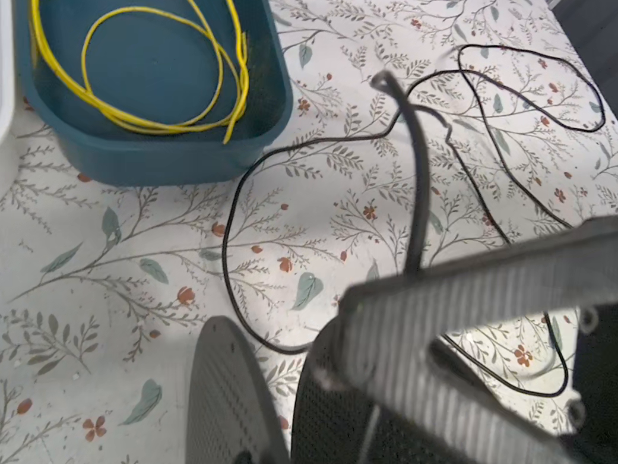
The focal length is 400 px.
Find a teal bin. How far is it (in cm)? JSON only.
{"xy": [152, 73], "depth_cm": 32.5}
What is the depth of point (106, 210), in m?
0.276
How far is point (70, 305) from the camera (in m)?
0.247
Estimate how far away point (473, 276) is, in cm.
6.7
